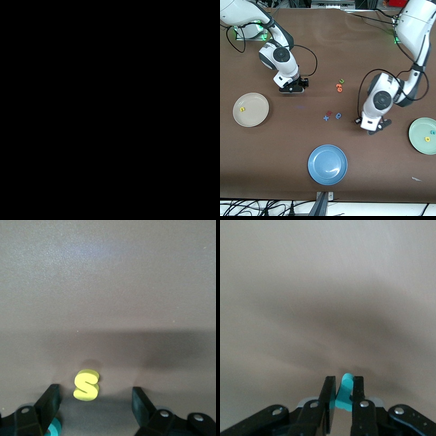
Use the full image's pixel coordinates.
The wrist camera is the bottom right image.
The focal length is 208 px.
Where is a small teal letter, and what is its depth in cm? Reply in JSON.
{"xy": [345, 393], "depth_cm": 15.3}
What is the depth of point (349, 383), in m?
0.155
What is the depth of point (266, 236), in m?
0.173
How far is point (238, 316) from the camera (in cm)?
18.5
